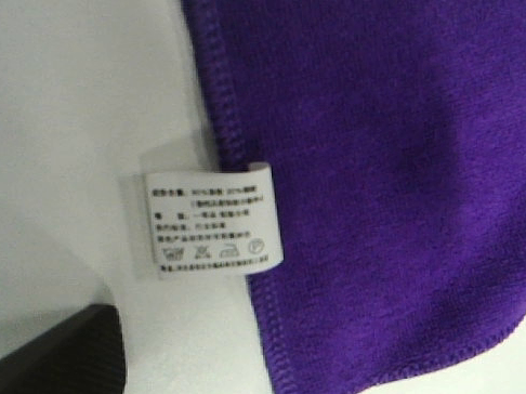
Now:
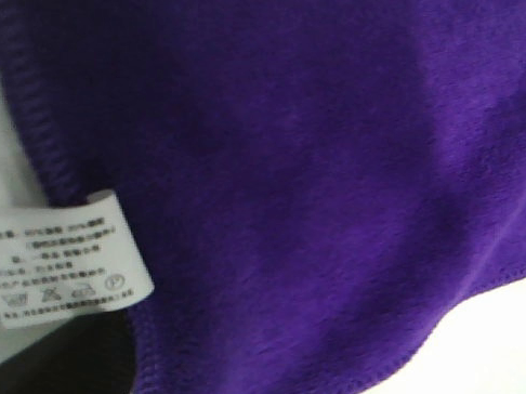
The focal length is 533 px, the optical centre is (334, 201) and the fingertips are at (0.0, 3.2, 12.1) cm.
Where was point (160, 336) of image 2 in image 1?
[282, 301]
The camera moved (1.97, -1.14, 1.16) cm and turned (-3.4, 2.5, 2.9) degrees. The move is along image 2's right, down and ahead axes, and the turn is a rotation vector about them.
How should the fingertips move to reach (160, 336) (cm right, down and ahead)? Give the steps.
Same point in image 1: (282, 301)
Lens distortion: small
Without the rotation = (282, 301) rotated by (3.4, -2.5, -2.9) degrees = (263, 272)
Parallax in x = 263 − 160 = 103 px
Pixels from centre = 263 − 334 = -71 px
Depth = (focal length × move right − pixels from centre × move ahead) ÷ parallax = (533 × 1.97 − (-71) × 1.16) ÷ 103 = (1050.01 − (-82.36)) ÷ 103 = 1132.37 ÷ 103 = 11.0 cm
Right of the camera = (x − centre x) × depth ÷ focal length = (160 − 334) × 11.0 ÷ 533 = -3.6 cm
Down from the camera = (y − centre y) × depth ÷ focal length = (336 − 201) × 11.0 ÷ 533 = 2.8 cm
From the fingertips = (right, down, depth) − fingertips = (-3.6, 2.8, 11.0) − (0.0, 3.2, 12.1) = (-3.6, -0.4, -1.1) cm
Would the fingertips close on that exact spot? maybe
